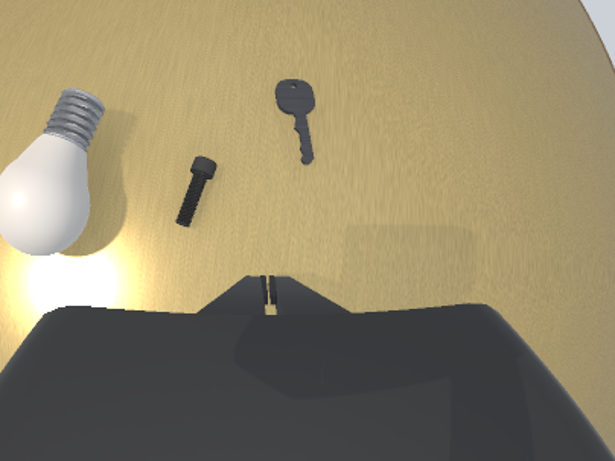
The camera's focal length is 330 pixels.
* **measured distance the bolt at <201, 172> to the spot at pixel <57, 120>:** 7.6 cm
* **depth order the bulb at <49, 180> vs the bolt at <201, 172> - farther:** the bolt
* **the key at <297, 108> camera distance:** 18.4 cm
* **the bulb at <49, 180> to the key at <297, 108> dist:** 13.7 cm
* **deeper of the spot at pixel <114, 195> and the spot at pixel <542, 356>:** the spot at pixel <542, 356>
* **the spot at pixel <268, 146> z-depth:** 17.9 cm
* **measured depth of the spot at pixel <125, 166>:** 15.3 cm
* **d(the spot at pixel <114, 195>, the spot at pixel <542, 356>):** 34.6 cm
